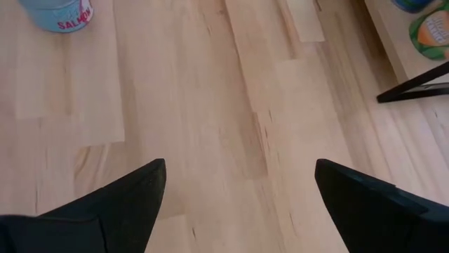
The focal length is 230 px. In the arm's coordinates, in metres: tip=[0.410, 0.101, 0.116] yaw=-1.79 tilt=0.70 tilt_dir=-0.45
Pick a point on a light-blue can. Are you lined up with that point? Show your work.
Light-blue can: pixel (61, 16)
Where the gripper would land, going straight down: (209, 185)
Error right in the picture ≈ -0.156 m
Error up in the picture ≈ 0.157 m
Picture right, in the arm's axes = (cos(yaw), sin(yaw)) = (cos(-1.79), sin(-1.79)) = (-0.217, -0.976)
Picture up, in the arm's axes = (-sin(yaw), cos(yaw)) = (0.976, -0.217)
Move = error right * picture right + error up * picture up = -0.156 * (-0.217, -0.976) + 0.157 * (0.976, -0.217) = (0.187, 0.118) m
New position = tip + move = (0.410, 0.101) + (0.187, 0.118) = (0.597, 0.219) m
Distance to move = sqrt(0.187^2 + 0.118^2) = 0.221 m
Lined up (within 0.02 m)? 0.221 >= 0.02, so no
